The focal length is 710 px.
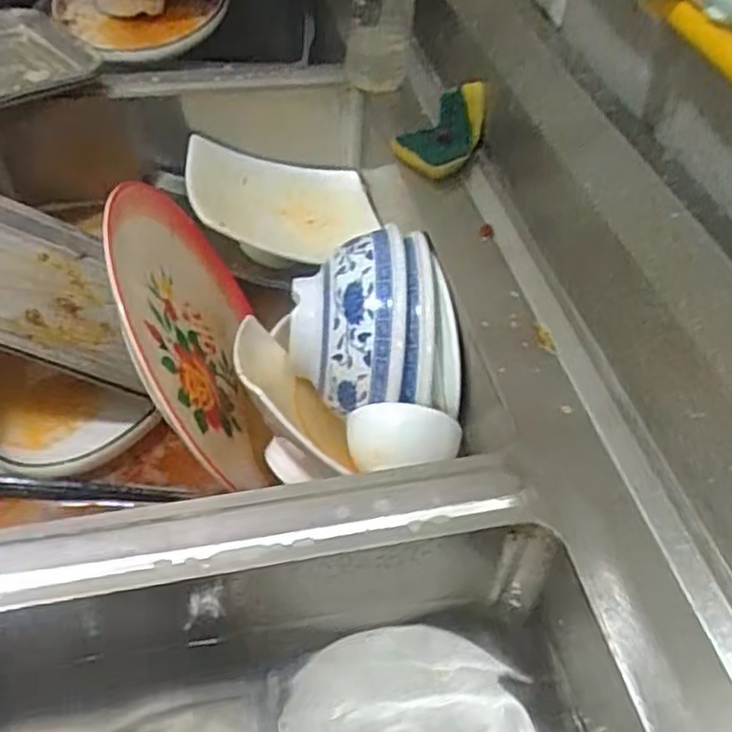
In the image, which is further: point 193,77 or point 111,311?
point 193,77

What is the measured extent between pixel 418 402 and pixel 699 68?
0.973ft

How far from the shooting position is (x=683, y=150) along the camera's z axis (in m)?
0.453

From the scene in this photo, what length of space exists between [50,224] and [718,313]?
0.550m

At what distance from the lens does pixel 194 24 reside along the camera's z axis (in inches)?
36.28

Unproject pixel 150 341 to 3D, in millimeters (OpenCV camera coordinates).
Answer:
(-153, -17, 500)

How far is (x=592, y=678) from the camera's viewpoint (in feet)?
1.362

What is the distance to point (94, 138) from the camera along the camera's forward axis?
2.429 ft

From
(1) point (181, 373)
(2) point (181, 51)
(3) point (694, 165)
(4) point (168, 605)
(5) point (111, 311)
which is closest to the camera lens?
(4) point (168, 605)

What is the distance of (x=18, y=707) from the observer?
444 millimetres

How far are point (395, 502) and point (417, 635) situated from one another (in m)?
0.126

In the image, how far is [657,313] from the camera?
1.422ft

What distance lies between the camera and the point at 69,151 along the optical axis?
0.731 m

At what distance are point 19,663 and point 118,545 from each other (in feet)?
0.348

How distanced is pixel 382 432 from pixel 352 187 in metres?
0.376

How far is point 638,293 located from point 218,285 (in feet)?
1.218

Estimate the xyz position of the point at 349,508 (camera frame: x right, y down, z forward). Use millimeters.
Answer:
(-10, 84, 414)

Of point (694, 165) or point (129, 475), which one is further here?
point (129, 475)

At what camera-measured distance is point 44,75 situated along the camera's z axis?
73.5cm

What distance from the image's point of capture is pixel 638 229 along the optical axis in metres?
0.452

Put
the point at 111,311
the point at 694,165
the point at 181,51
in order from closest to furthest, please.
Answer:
the point at 694,165 → the point at 111,311 → the point at 181,51

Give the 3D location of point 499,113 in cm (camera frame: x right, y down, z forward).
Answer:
(11.7, -22.3, 62.2)
